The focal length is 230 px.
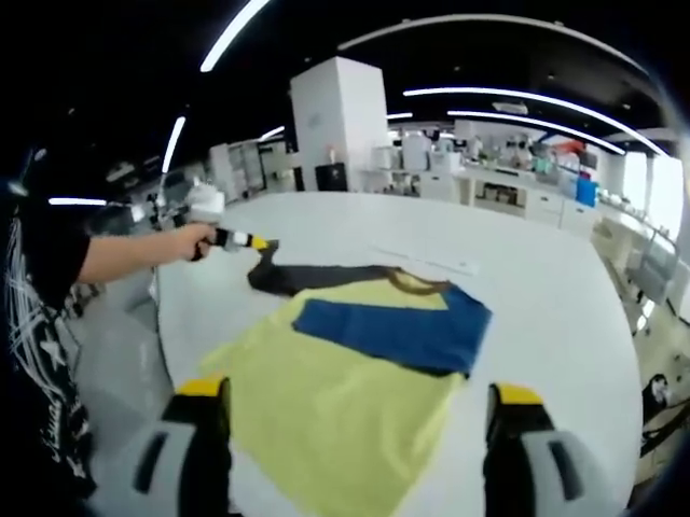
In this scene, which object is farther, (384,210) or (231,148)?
(231,148)

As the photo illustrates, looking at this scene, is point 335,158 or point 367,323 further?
point 335,158

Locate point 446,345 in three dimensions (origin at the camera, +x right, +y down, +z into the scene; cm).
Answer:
(13.4, 9.9, 30.3)

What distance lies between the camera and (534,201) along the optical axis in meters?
1.57

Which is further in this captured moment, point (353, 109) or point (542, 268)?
point (353, 109)

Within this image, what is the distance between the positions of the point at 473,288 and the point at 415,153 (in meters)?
2.25

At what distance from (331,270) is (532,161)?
19.417 feet

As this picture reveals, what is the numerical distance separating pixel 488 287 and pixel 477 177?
2110mm

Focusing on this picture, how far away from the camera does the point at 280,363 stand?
0.31 metres

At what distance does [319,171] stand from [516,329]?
9.117 ft

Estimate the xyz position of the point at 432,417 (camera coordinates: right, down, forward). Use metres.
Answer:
(0.088, 0.158, 0.211)

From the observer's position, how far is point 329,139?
8.234ft

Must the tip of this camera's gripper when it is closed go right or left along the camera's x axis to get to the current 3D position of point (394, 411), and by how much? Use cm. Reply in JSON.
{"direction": "right", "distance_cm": 3.5}

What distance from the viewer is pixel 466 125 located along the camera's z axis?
495.3 cm

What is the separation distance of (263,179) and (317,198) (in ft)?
16.68

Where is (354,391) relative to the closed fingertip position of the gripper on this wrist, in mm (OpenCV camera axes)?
(-12, 89, 135)

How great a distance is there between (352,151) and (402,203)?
1.97m

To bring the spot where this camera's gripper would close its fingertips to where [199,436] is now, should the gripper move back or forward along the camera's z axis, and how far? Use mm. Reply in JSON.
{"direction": "back", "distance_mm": 77}

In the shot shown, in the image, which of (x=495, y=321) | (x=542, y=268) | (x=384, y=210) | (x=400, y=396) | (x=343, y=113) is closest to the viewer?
(x=400, y=396)

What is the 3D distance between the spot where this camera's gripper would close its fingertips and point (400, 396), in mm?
158

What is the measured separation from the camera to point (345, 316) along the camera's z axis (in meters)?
0.39

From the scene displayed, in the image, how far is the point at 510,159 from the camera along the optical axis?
4028 millimetres

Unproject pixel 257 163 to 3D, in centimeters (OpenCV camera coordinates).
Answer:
(-260.2, -305.5, 507.7)

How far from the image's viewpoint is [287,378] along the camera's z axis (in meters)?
0.29

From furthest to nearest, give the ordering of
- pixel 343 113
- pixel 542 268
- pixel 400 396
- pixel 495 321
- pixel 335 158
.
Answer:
pixel 335 158
pixel 343 113
pixel 542 268
pixel 495 321
pixel 400 396

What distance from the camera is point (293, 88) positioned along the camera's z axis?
7.578ft

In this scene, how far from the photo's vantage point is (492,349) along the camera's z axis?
0.28 m
